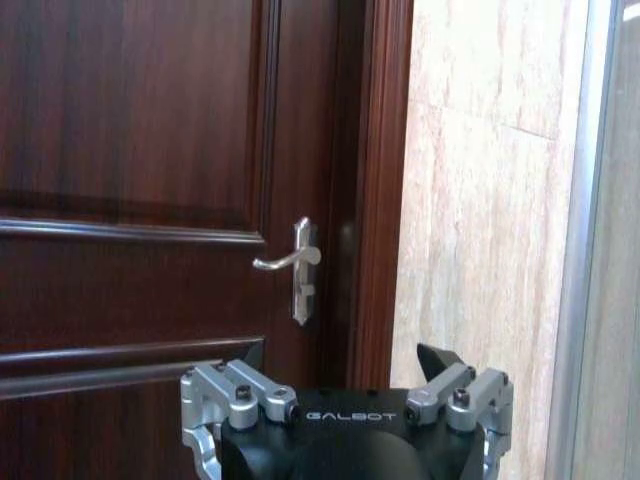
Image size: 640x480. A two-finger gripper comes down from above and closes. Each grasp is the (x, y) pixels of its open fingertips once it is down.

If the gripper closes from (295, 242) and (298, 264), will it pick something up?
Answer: Yes

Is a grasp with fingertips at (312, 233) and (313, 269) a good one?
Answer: No

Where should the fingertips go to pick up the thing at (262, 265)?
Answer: [[283, 244], [285, 271]]

